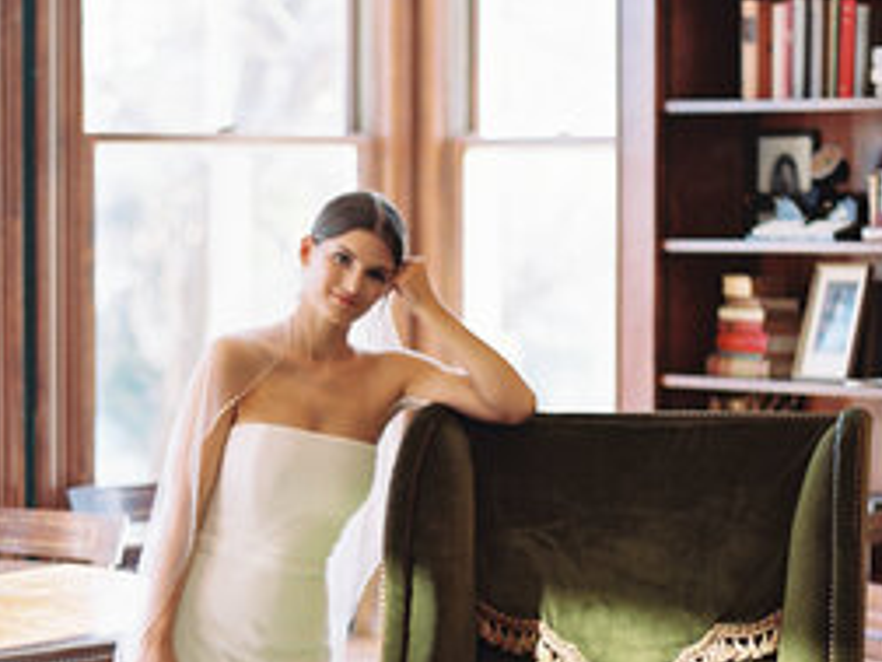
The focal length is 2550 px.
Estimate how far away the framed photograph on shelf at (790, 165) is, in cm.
580.5
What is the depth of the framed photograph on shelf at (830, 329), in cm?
564.1
